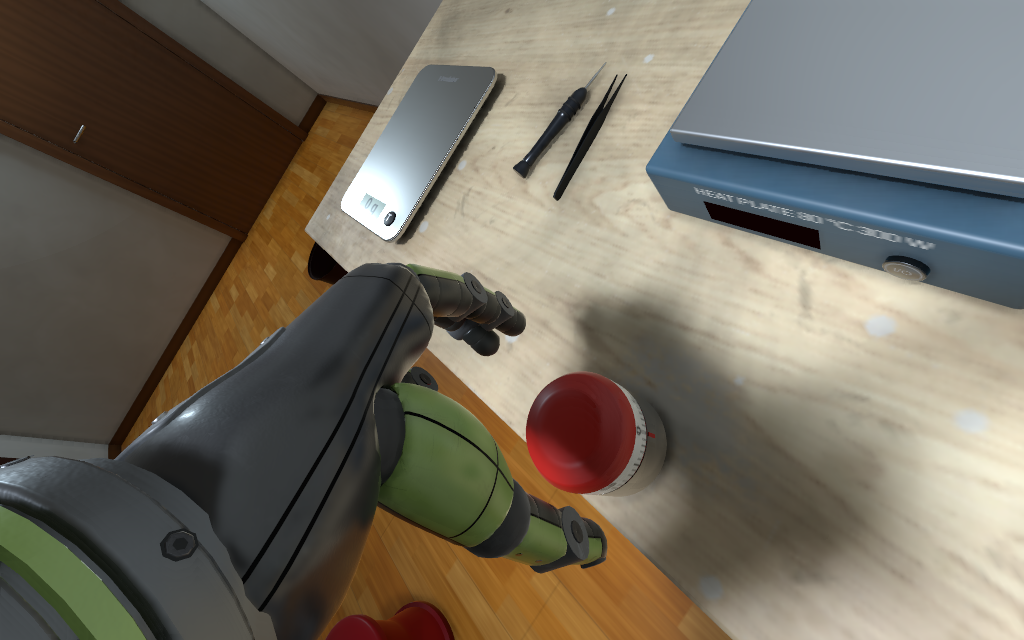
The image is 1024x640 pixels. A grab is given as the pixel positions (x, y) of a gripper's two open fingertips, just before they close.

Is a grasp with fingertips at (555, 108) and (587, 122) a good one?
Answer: Yes

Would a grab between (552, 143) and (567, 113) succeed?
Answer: No

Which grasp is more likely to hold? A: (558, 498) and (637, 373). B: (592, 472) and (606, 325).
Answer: A

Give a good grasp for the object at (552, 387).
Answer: [[578, 513], [617, 364]]

